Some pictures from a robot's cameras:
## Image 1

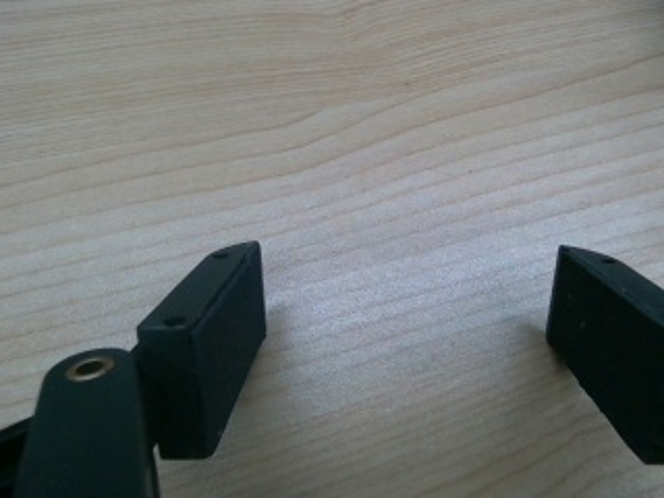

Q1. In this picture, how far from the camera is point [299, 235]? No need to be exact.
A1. The depth is 12 cm.

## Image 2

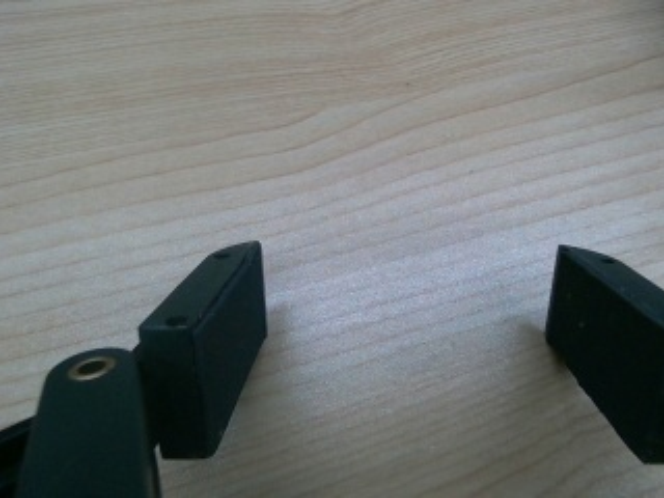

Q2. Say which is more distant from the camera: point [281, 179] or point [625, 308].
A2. It's point [281, 179].

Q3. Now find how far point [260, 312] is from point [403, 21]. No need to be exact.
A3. Looks like 13 cm.

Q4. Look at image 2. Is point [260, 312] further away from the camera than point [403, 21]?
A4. No

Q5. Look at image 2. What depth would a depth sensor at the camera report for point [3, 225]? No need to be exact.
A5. It's 13 cm away.

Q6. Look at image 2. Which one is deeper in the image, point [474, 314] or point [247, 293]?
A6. Point [474, 314], by depth.

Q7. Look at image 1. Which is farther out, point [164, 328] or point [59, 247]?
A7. Point [59, 247] is more distant.

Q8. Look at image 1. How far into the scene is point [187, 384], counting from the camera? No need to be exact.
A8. 7 cm.

